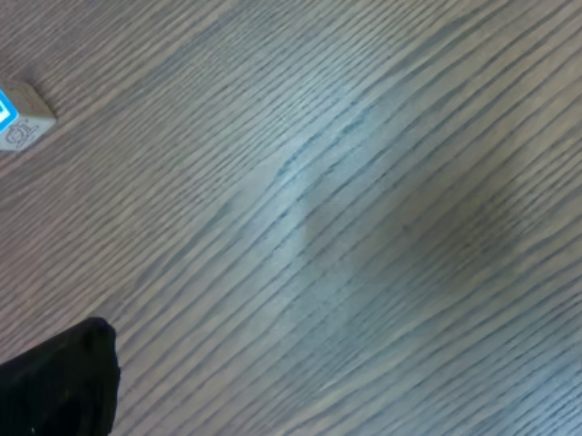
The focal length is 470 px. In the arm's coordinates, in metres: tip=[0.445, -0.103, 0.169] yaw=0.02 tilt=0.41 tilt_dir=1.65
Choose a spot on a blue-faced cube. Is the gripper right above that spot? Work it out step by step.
Blue-faced cube: at (0, 115)
Spot straight below the gripper: (371, 229)
Gap right in the image ≈ -0.198 m
Gap up in the image ≈ 0.061 m
Image right, in the arm's axes = (cos(yaw), sin(yaw)) = (cos(0.02), sin(0.02)) = (1.000, 0.020)
Image up, in the arm's axes = (-sin(yaw), cos(yaw)) = (-0.020, 1.000)
Move = gap right × image right + gap up × image up = -0.198 × (1.000, 0.020) + 0.061 × (-0.020, 1.000) = (-0.199, 0.057) m
New position = tip + move = (0.445, -0.103) + (-0.199, 0.057) = (0.246, -0.046) m
Distance to move = √((-0.199)² + 0.057²) = 0.207 m
Lined up (within 0.02 m)? 0.207 ≥ 0.02, so no
